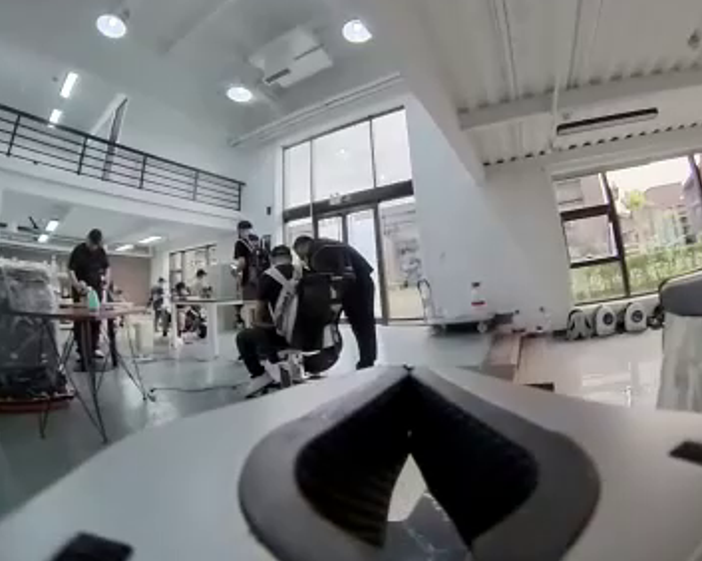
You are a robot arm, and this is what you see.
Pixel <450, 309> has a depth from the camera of 13 ft.
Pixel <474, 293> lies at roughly 13 ft from the camera.
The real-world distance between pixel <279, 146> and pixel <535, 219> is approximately 16 ft.
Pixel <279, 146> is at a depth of 18 ft.
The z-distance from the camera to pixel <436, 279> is 14 ft.
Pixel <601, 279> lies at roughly 11 ft from the camera.
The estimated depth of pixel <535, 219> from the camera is 11 ft.
